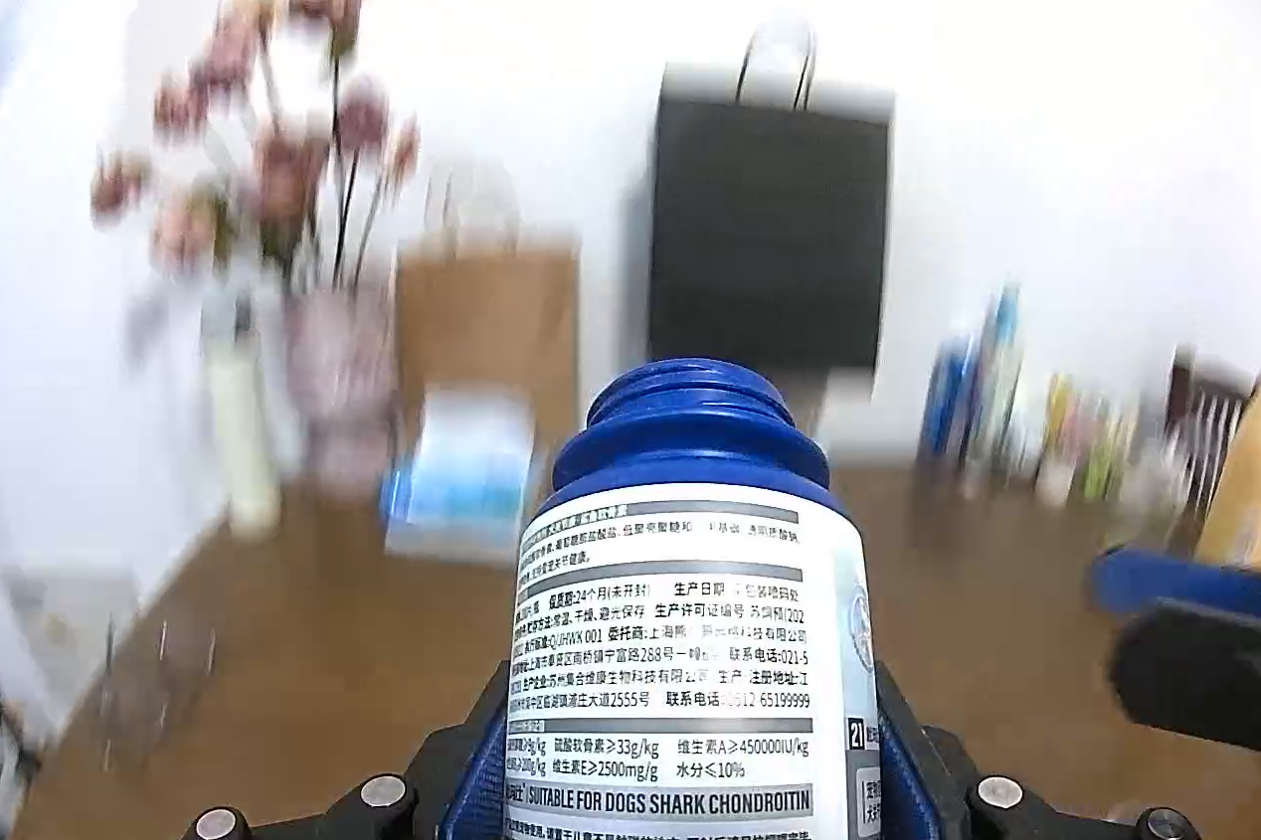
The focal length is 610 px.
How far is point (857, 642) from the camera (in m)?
0.096
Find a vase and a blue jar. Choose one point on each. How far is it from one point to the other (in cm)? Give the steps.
Vase: at (337, 331), depth ≈ 54.0 cm
Blue jar: at (691, 708), depth ≈ 8.1 cm
Gap in the image plane ≈ 42.2 cm
Depth gap = 54.0 - 8.1 = 45.9 cm
Total distance = √(gap in the image plane² + depth gap²) = √(42.2² + 45.9²) = 62.4 cm
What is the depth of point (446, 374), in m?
0.646
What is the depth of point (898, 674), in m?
0.422
